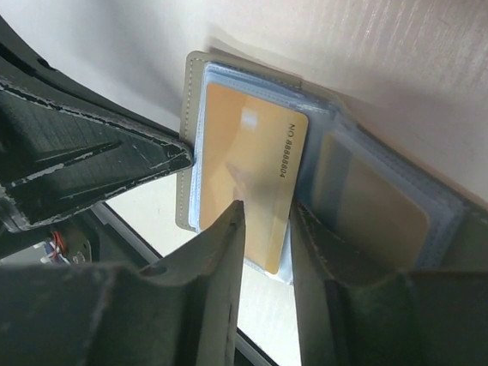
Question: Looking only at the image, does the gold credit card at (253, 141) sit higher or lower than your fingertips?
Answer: The gold credit card at (253, 141) is higher in the image.

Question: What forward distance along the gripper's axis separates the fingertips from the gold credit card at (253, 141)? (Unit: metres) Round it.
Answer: That'd be 0.02 m.

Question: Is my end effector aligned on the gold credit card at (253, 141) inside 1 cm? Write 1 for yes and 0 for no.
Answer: 0

